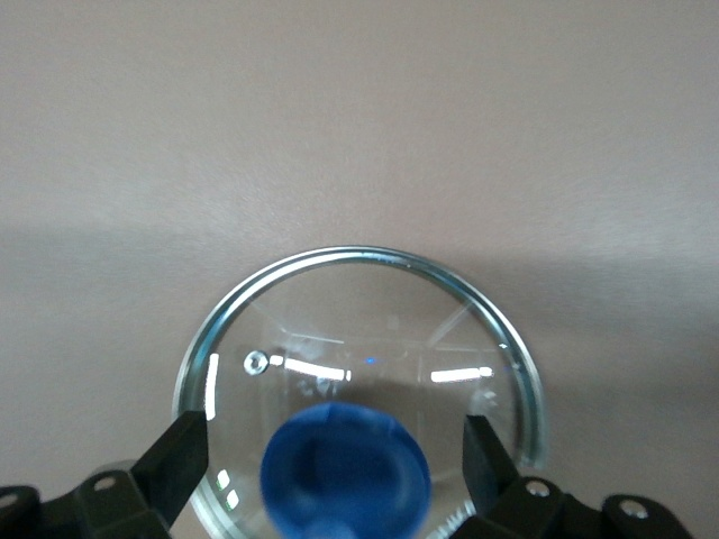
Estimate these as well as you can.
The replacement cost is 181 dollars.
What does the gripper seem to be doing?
It seems to be reaching for a round lid to grasp it.
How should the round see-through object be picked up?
Gently, by its central knob.
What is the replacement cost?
The replacement cost is 181 dollars.
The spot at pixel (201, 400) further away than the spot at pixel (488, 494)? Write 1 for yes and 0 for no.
1
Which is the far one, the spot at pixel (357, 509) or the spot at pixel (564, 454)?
The spot at pixel (564, 454)
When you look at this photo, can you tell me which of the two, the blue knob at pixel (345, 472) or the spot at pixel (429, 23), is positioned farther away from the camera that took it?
The spot at pixel (429, 23)
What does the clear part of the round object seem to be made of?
It seems to be made of clear glass.
